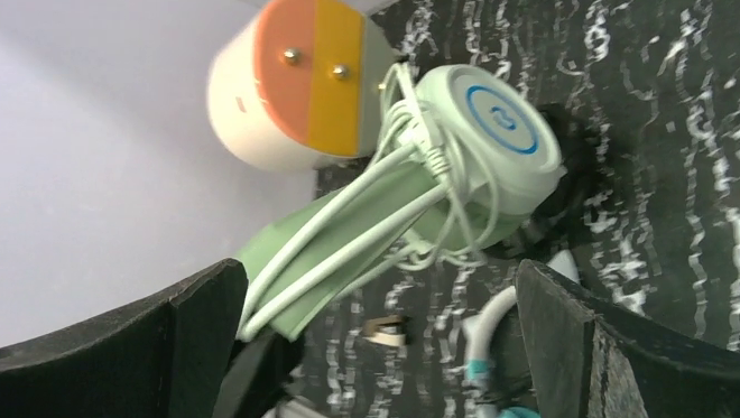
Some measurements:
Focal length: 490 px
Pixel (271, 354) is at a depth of 27.3 centimeters.
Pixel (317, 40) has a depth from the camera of 66.8 centimeters.
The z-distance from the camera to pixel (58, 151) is 74.9 centimeters.
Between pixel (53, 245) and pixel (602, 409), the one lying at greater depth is pixel (53, 245).
